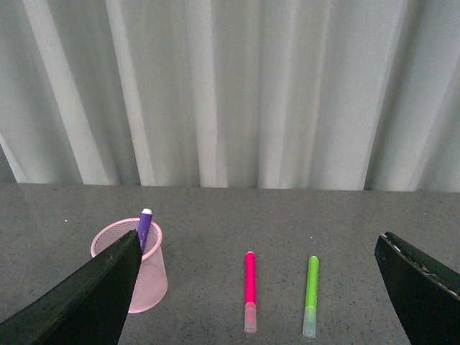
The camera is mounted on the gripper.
Can you tell me whether the purple pen at (x=146, y=215) or the pink cup at (x=151, y=287) is farther from the gripper's fingertips? Answer: The pink cup.
So in this frame, is the green marker at (x=309, y=330) off to the right or the left of the gripper? Answer: Right.
The pink cup at (x=151, y=287) is the target. Which way does the pink pen at (x=249, y=300) have to move in the image to reach it, right or left? Answer: Left.
On the screen, to get to the pink pen at (x=249, y=300), which vertical direction does the purple pen at (x=146, y=215) need to take? Answer: Down.
